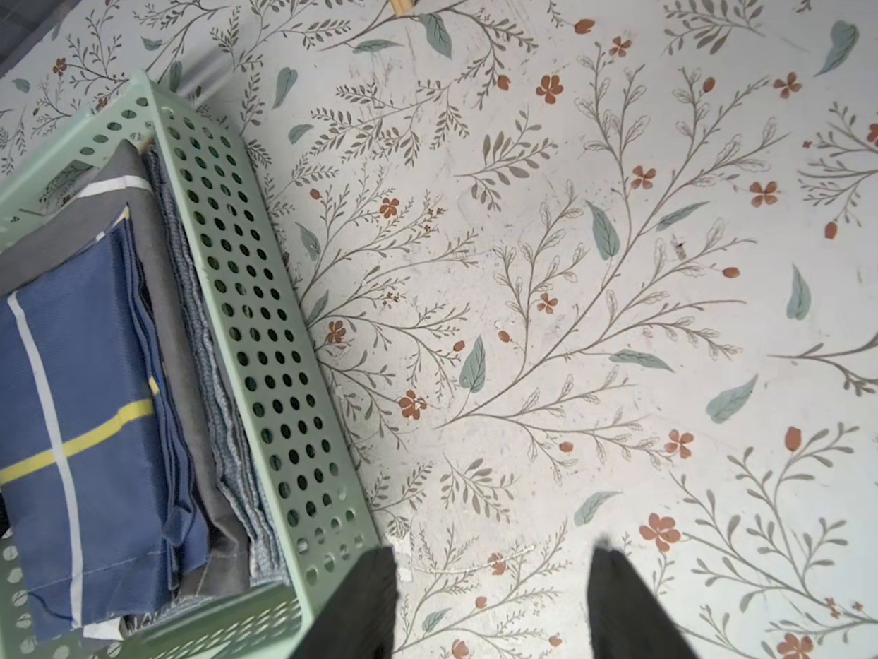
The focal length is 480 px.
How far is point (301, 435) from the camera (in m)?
0.289
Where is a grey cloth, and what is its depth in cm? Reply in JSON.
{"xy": [223, 419], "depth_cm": 28.8}
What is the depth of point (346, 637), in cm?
6.9
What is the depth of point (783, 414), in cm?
24.9
